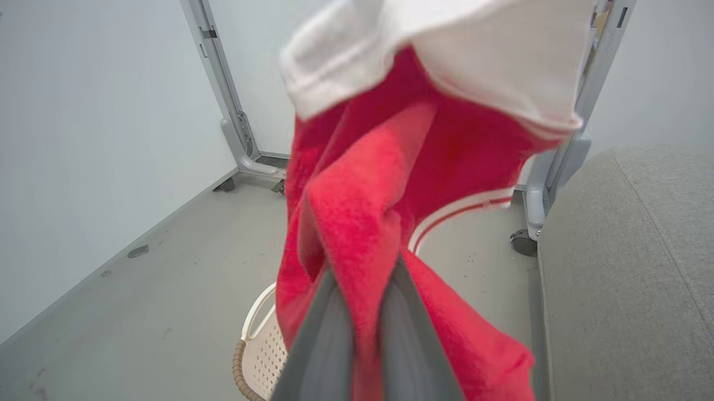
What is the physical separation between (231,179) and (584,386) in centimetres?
106.4

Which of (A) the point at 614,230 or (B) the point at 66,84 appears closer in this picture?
(A) the point at 614,230

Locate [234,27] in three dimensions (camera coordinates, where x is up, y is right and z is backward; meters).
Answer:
(0.517, -0.363, -0.800)

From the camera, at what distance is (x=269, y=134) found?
1001mm

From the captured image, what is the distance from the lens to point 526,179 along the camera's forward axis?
0.732m

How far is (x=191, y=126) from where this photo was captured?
0.781m

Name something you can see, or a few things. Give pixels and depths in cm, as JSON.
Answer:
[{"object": "basket", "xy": [259, 348], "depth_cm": 42.1}]

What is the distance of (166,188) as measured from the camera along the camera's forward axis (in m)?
0.750

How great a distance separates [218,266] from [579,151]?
953 mm

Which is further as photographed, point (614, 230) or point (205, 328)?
point (205, 328)

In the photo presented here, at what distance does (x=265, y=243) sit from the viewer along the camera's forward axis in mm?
775

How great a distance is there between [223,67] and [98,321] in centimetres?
79.0

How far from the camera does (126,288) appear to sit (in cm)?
69.4

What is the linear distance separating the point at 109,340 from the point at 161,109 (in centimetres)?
56.1

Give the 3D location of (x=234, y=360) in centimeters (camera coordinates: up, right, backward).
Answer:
(-22.5, -17.0, -37.7)

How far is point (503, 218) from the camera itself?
2.493 feet

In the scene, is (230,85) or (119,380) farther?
(230,85)

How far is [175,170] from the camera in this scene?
2.509ft
